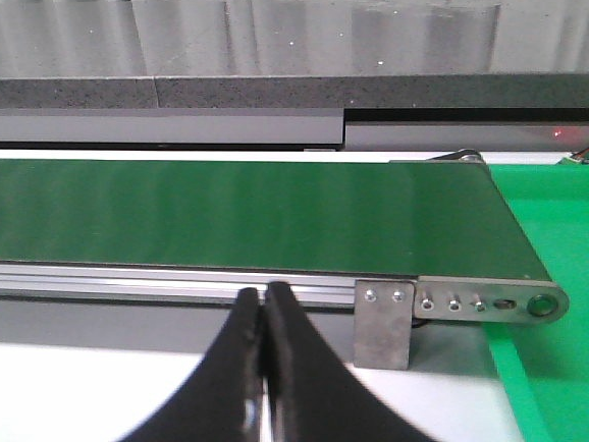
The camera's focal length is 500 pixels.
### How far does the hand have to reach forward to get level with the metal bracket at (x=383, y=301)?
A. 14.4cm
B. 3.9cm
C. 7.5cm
A. 14.4cm

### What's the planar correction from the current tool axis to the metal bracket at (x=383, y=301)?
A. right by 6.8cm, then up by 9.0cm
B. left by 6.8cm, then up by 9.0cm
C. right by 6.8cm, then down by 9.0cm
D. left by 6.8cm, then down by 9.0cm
C. right by 6.8cm, then down by 9.0cm

